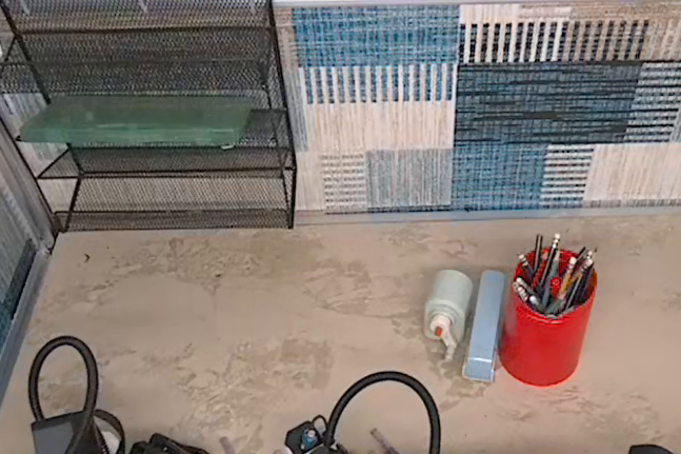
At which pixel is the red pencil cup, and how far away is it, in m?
(538, 354), 1.040 m
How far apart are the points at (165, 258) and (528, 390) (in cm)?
56.9
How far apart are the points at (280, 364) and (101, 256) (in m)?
0.349
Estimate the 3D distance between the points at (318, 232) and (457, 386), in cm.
34.0
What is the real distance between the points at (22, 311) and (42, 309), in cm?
7.5
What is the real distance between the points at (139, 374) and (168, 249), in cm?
22.5
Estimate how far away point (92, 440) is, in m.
0.771
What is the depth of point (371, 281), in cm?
115.4
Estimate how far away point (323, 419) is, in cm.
82.3
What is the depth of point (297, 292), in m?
1.145
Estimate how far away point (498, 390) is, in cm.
103.9
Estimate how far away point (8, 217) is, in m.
1.180
